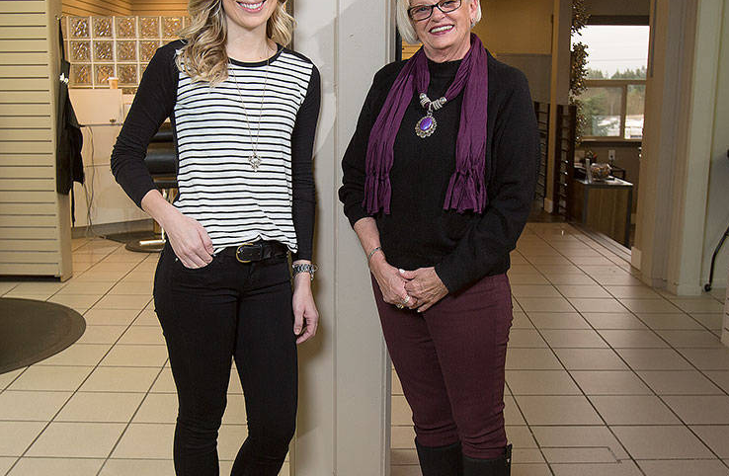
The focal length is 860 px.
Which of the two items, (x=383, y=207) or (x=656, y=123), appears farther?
(x=656, y=123)

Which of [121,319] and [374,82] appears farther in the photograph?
[121,319]

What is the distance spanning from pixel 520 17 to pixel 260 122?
9.01 metres

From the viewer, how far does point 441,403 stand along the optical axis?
2.14m

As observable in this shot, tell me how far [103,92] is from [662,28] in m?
4.59

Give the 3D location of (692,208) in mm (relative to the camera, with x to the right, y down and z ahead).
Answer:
(2092, -185, 5467)

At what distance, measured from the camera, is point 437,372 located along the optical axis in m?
2.12

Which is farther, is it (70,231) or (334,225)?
(70,231)

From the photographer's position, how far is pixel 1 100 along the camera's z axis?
18.7ft

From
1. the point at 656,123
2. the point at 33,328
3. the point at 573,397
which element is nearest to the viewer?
the point at 573,397

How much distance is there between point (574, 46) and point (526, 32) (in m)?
1.24

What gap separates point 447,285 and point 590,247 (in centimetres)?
547

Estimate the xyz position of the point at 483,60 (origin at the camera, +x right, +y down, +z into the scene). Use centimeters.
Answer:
(27, -41, 200)

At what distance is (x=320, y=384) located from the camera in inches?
93.8

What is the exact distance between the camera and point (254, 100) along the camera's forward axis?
77.9 inches

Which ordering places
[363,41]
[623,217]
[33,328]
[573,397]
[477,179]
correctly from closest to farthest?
[477,179] → [363,41] → [573,397] → [33,328] → [623,217]

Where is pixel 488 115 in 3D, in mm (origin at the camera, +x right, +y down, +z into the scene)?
(279, -276, 1943)

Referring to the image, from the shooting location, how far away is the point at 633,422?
3.49 metres

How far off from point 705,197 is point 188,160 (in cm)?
433

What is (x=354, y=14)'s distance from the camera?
2.24m

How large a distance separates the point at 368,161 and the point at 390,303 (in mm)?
345

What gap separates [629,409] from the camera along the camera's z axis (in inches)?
143

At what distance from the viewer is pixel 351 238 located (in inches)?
90.8
